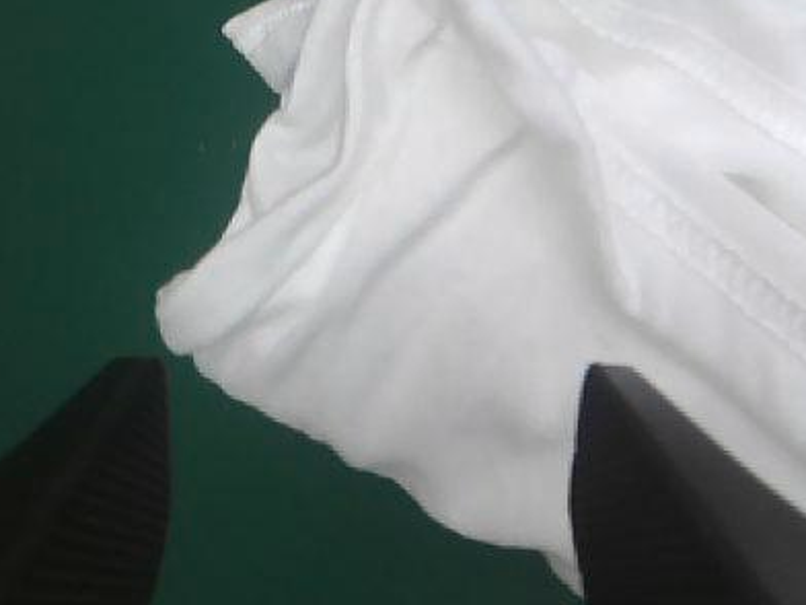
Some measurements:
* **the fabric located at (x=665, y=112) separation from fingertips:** 11.8 cm.
